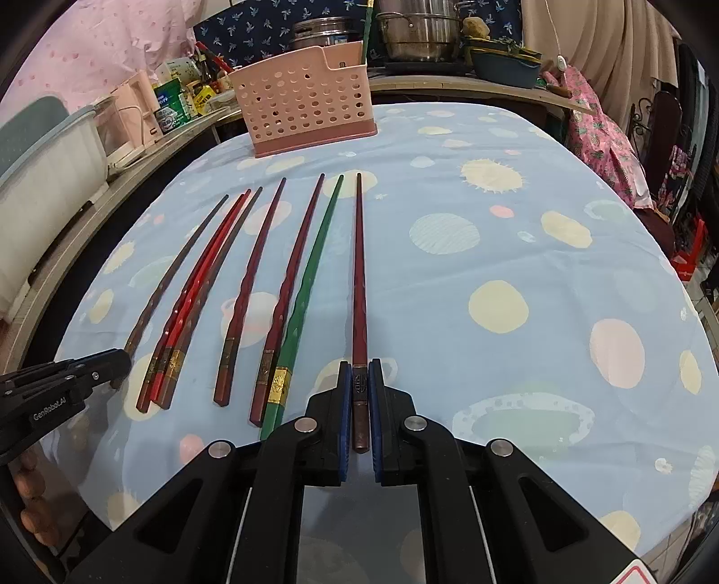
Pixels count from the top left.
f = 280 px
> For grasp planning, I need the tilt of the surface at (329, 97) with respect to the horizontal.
89°
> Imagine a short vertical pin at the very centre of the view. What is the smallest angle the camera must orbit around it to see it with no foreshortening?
49°
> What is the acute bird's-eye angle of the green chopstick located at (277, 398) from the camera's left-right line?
79°
